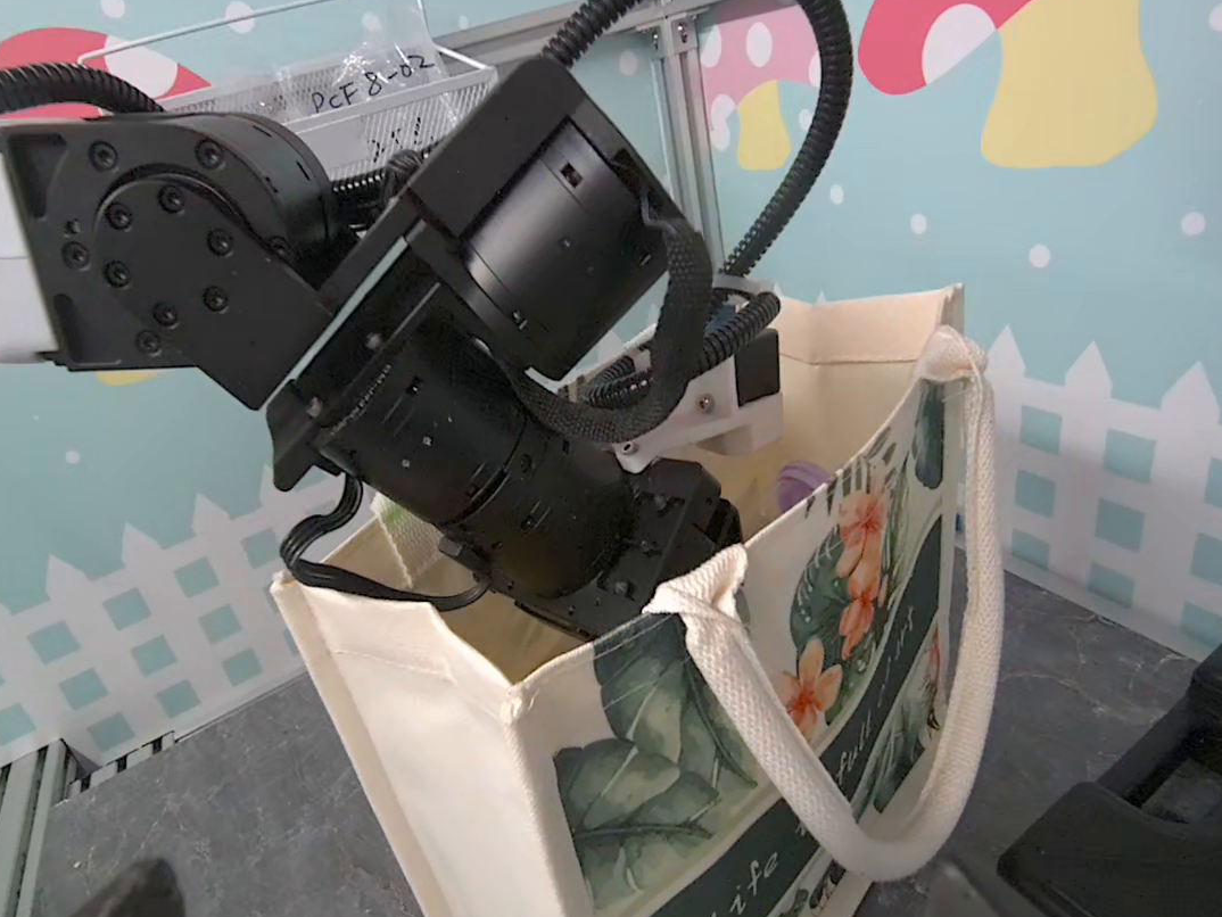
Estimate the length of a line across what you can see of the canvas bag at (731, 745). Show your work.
True size ≈ 28.2 cm
Opposite edges: (423, 913), (999, 601)
Size in pixels = √((999 - 423)² + (913 - 601)²) = 655 px
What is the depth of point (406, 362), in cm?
21.9
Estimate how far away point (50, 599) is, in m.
0.64
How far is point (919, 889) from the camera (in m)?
0.40
